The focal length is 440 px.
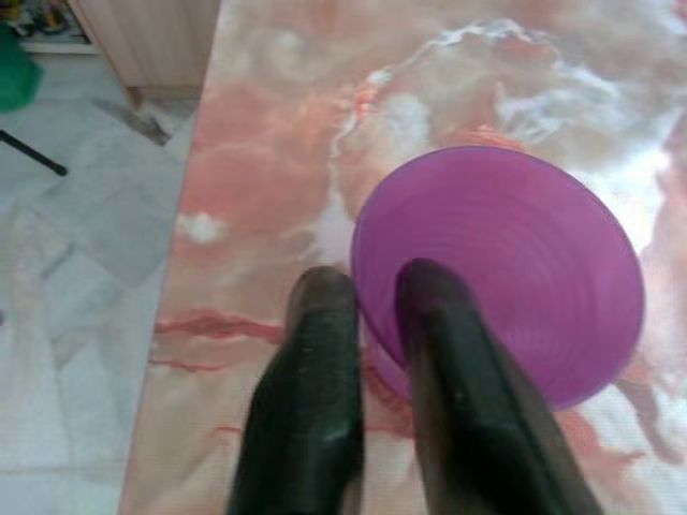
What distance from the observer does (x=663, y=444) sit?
0.556 ft

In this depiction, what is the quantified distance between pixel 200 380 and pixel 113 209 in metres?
1.00

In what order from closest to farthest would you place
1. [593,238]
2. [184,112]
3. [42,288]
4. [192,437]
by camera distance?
[593,238]
[192,437]
[42,288]
[184,112]

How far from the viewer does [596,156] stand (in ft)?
0.77

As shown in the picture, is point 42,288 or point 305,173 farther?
point 42,288

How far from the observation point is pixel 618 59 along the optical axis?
268mm

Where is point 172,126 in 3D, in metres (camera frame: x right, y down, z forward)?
(-0.463, -0.344, 1.150)

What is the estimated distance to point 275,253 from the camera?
0.671 feet

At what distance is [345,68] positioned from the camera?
0.853ft

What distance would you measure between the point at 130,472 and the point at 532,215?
6.74 inches

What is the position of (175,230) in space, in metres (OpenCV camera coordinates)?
(-0.083, -0.012, 0.209)

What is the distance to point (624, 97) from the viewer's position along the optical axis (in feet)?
0.83

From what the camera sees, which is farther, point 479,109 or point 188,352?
point 479,109

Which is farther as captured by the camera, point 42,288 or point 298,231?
point 42,288

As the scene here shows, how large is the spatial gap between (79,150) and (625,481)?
129.0 centimetres

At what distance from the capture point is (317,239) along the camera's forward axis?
0.21 metres

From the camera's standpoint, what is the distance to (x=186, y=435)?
16.9 cm

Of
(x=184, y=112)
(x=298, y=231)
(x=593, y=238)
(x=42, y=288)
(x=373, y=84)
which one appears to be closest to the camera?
(x=593, y=238)

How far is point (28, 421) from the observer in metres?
0.84

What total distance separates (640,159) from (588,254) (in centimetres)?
14.9

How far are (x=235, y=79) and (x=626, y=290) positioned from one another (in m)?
0.23

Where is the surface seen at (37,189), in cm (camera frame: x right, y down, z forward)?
(-76.2, -16.2, 106.2)

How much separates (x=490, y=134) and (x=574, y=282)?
0.13 meters
